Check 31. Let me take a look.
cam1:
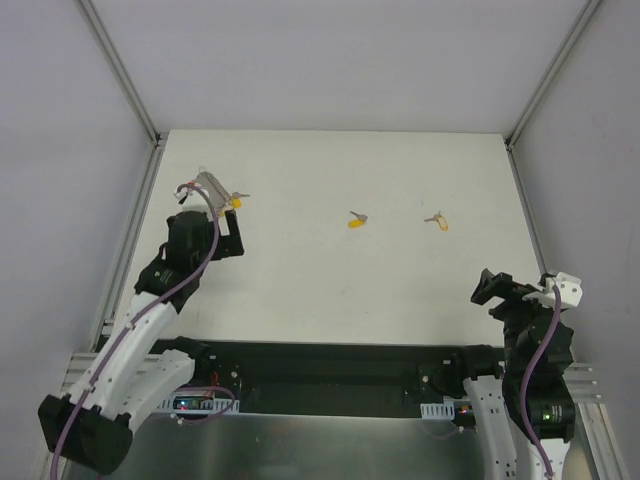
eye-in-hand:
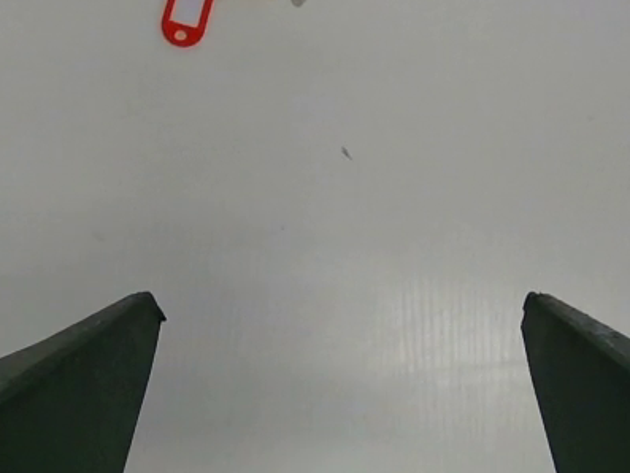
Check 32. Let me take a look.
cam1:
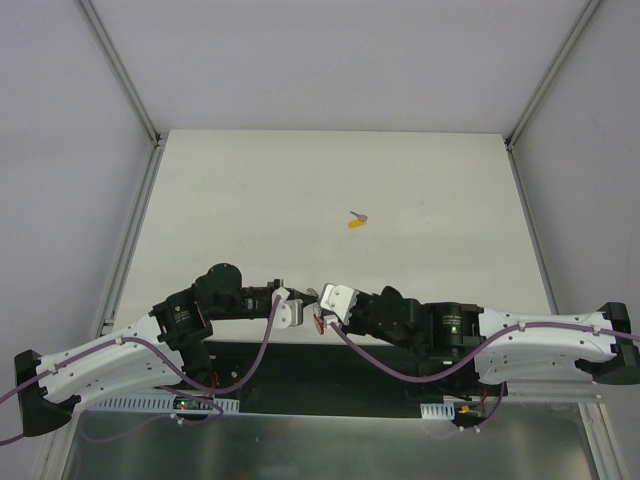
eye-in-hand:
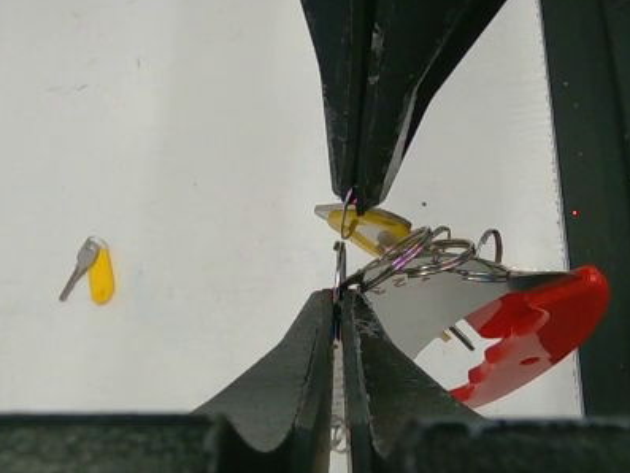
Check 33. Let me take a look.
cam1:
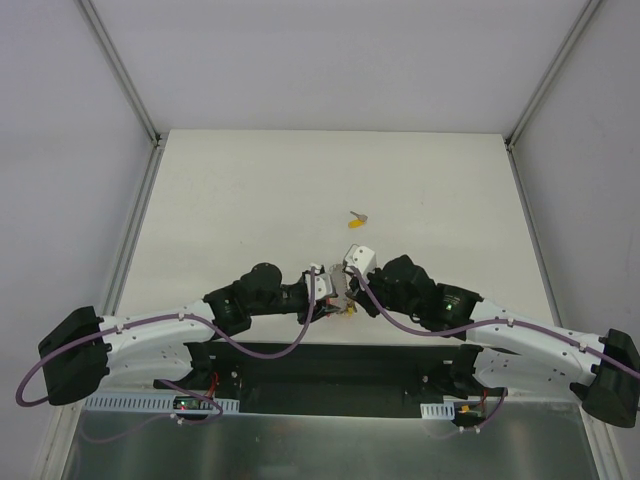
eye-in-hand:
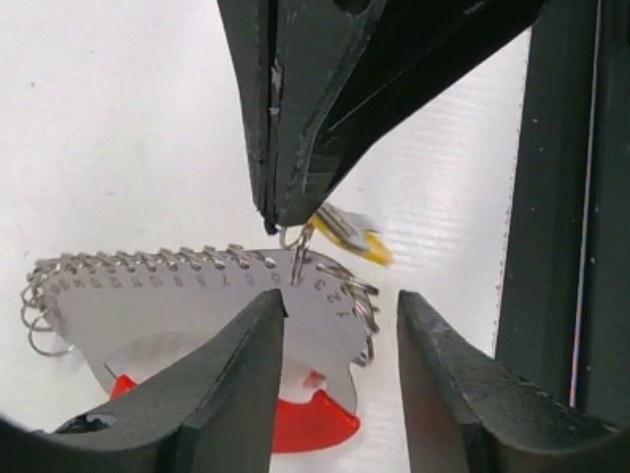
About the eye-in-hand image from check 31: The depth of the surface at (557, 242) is 31.9 cm.
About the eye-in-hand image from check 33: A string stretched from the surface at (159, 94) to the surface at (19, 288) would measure 11.9 cm.
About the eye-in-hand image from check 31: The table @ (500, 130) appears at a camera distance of 32.6 cm.
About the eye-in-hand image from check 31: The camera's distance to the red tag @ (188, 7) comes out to 32.7 cm.
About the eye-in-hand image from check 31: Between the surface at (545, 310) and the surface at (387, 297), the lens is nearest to the surface at (545, 310).
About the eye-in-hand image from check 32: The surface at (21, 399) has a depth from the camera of 48.0 cm.
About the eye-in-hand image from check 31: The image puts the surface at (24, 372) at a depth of 9.7 cm.
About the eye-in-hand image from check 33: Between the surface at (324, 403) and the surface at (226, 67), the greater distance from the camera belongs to the surface at (226, 67).
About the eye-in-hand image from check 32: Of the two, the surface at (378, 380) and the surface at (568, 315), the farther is the surface at (568, 315).
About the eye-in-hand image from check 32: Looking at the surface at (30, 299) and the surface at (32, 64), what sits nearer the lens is the surface at (30, 299).
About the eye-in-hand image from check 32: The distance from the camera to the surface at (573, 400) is 30.0 cm.
